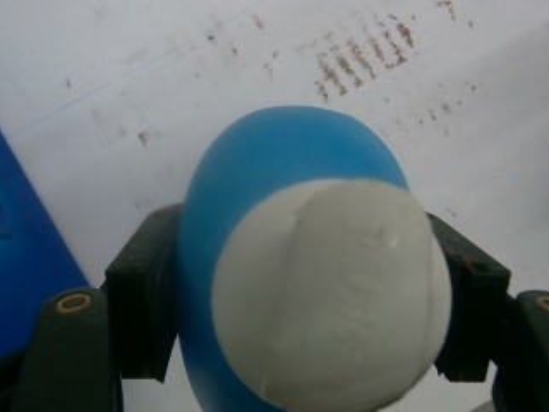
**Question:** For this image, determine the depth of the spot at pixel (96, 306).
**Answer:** Somewhere near 6.6 cm.

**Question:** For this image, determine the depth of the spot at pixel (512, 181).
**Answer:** Somewhere near 25.3 cm.

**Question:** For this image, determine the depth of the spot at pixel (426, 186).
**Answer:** Somewhere near 24.7 cm.

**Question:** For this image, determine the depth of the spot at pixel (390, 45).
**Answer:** Somewhere near 24.4 cm.

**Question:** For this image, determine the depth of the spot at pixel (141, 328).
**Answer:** Somewhere near 7.1 cm.

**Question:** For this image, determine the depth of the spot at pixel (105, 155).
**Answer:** Somewhere near 22.8 cm.

